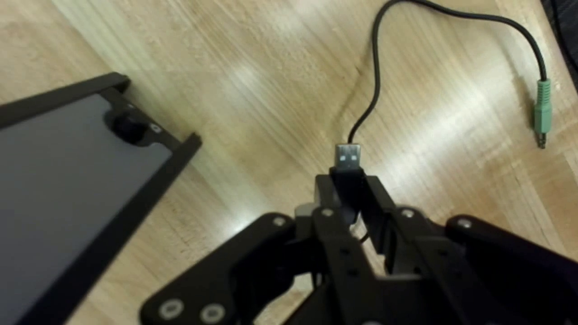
The usb @ (x=347, y=155) sits 16.5 centimeters from the camera.
For the usb @ (x=347, y=155), the width is 1.2 centimeters.
Comparing how far the speaker @ (x=68, y=180) and the green aux jack @ (x=543, y=108) are from the camera, the farther is the green aux jack.
The straight-line distance between the green aux jack @ (x=543, y=108) and the speaker @ (x=68, y=180) is 25.9 centimeters.
